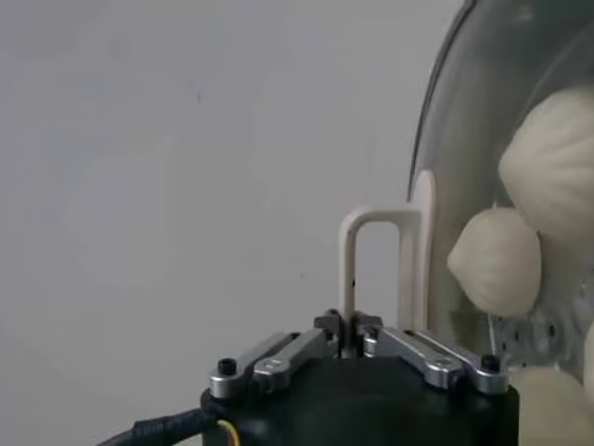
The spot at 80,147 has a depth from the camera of 530 mm.
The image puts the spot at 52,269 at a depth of 556 mm.
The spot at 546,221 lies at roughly 188 mm from the camera.
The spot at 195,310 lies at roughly 545 mm from the camera.
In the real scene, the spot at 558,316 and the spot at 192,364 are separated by 466 mm, point to point.
